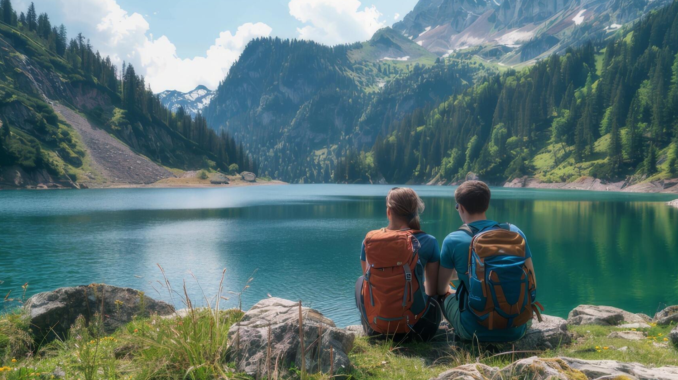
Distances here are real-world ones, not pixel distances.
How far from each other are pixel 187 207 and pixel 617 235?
5754cm

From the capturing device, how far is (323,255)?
98.1 feet

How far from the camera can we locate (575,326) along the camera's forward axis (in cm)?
1071

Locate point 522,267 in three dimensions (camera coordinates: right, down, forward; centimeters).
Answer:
(246, 104, 539)

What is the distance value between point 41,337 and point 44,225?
131ft

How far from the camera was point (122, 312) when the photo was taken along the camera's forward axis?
9.83m

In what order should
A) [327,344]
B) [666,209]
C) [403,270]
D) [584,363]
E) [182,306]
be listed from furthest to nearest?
1. [666,209]
2. [182,306]
3. [403,270]
4. [327,344]
5. [584,363]

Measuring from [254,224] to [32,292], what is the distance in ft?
93.5

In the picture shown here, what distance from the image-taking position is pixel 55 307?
855cm

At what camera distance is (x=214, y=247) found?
3236 cm

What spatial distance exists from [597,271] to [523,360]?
83.2ft

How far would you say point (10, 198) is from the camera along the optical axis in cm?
7168

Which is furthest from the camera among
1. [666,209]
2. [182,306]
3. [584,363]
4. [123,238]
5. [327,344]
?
[666,209]

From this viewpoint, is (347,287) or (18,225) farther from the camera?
(18,225)

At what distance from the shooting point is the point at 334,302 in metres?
19.2

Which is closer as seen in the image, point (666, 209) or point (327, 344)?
point (327, 344)

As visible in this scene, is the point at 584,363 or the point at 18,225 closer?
the point at 584,363

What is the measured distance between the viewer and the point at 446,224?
44344 mm

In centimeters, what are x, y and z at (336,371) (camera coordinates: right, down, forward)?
(-3, 212, 471)

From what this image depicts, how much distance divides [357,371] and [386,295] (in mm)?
1399

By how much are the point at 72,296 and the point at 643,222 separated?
174ft

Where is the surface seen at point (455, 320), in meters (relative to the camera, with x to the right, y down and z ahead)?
(1.77, 2.00, 6.15)

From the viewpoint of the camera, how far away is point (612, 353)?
6.94 m
